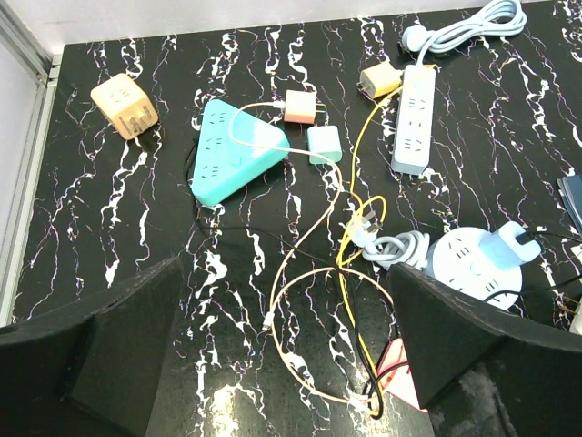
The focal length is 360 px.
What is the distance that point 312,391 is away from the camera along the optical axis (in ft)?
1.217

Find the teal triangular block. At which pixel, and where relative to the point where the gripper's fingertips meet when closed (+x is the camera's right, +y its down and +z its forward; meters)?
[232,156], offset (-0.073, -0.101, 0.292)

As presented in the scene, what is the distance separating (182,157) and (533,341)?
0.479 m

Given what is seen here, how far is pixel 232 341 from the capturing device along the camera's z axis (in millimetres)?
392

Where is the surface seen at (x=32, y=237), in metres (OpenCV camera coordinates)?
(-0.329, 0.019, 0.444)

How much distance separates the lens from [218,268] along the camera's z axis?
426mm

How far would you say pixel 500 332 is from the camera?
0.076m

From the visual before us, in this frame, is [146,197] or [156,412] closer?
[156,412]

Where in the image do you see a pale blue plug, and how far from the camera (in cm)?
[510,244], 35.9 cm

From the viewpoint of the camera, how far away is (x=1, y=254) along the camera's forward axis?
441 mm

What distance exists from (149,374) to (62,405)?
46 millimetres

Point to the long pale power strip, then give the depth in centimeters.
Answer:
(414, 118), 47.8 centimeters

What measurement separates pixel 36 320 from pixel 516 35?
0.736 metres

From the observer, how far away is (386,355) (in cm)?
36.9

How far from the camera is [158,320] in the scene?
0.120m

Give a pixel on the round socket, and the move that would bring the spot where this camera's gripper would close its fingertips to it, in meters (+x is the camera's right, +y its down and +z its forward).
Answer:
(477, 259), offset (0.210, 0.023, 0.246)

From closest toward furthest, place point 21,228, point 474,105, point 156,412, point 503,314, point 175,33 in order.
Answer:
point 503,314, point 156,412, point 21,228, point 474,105, point 175,33

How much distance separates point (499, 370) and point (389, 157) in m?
0.437

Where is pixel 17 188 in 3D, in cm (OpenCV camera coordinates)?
(-38.5, -4.6, 49.1)

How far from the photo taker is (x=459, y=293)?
10.7cm

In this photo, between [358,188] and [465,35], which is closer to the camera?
[358,188]
